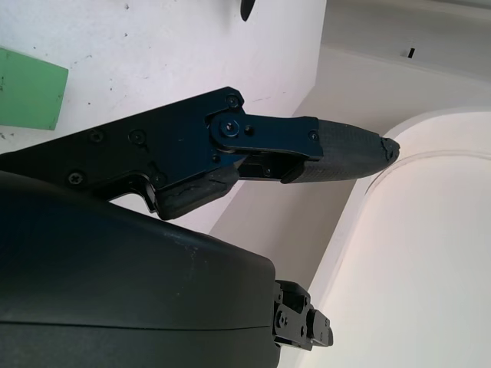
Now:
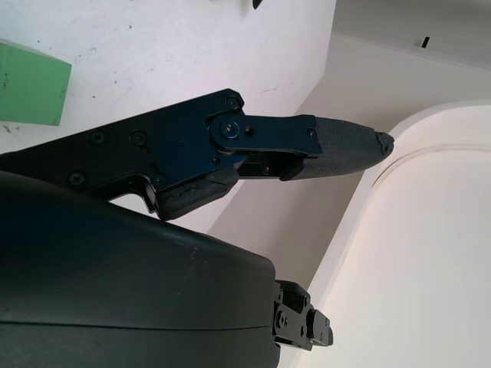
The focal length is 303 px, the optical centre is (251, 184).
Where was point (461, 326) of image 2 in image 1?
[458, 330]
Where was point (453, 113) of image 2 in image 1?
[441, 119]
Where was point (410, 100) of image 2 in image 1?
[399, 108]
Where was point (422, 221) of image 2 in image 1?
[415, 227]
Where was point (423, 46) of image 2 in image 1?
[410, 56]
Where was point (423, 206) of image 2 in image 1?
[415, 212]
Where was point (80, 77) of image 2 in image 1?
[76, 84]
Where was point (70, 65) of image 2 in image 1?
[67, 70]
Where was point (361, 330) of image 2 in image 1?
[360, 338]
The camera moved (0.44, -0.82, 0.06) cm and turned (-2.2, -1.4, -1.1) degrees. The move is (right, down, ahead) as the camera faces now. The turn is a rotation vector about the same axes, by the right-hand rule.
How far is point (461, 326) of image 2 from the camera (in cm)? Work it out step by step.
Match in image 1: (458, 330)
Lens distortion: small
Corrected for the turn = (458, 330) rotated by (2.2, 1.4, 1.1) degrees = (462, 322)
Shift in y = 322 − 326 = -4 px, too small to triangulate
Depth ≈ 79.5 cm
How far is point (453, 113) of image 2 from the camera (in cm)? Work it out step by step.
Match in image 1: (441, 119)
Lens distortion: small
Corrected for the turn = (441, 119) rotated by (2.2, 1.4, 1.1) degrees = (455, 109)
Shift in y = 109 − 113 = -4 px, too small to triangulate
Depth ≈ 97.5 cm
